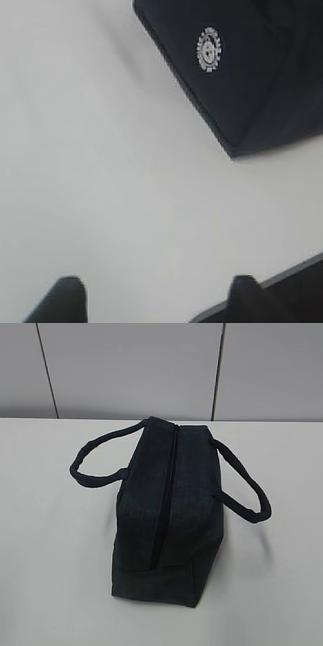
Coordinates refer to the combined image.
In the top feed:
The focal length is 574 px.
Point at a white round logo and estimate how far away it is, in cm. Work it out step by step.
Location: (207, 51)
Edge pixels: (209, 27), (209, 71)
Span in the image = 71 - 27 = 44 px
Real span ~ 3.5 cm
Depth = focal length * real span / span in the image = 574 * 3.5 / 44 = 45.7 cm
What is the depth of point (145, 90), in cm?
53.1
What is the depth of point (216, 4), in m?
0.435
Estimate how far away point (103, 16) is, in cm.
58.8
